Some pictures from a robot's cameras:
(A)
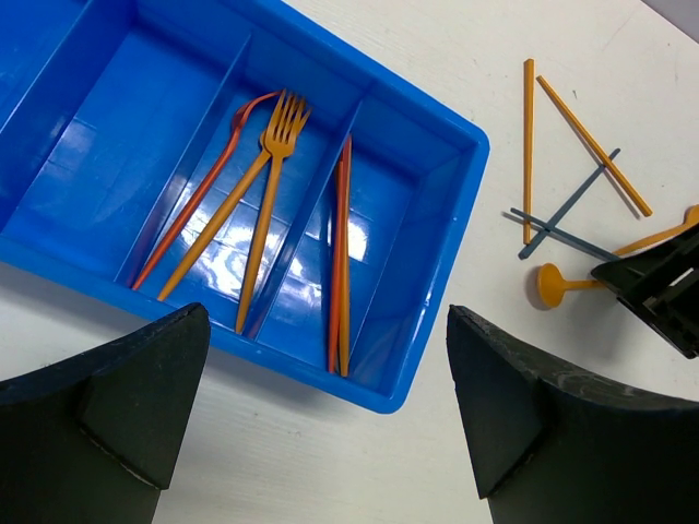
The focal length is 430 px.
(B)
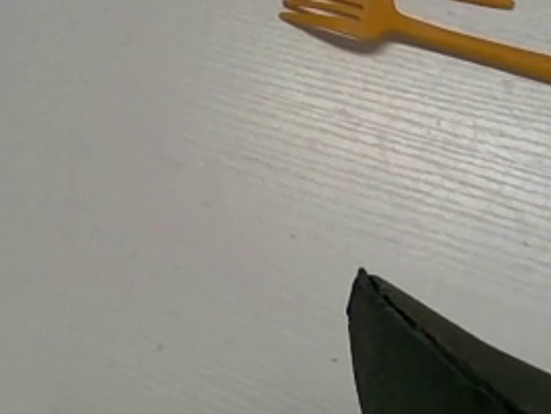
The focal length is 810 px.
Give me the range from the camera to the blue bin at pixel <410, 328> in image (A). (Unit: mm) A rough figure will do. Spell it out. Two hundred sixty-four millimetres.
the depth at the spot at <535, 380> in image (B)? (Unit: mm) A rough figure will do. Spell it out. One hundred one millimetres.
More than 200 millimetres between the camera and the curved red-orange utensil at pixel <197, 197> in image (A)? Yes.
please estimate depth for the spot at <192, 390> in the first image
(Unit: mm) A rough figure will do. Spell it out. One hundred thirty-five millimetres.
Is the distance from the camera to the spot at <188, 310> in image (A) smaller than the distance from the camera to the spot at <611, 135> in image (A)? Yes.
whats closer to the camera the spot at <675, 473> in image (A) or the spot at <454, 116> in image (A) The spot at <675, 473> in image (A).
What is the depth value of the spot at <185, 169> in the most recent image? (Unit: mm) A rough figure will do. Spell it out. Three hundred forty-one millimetres.
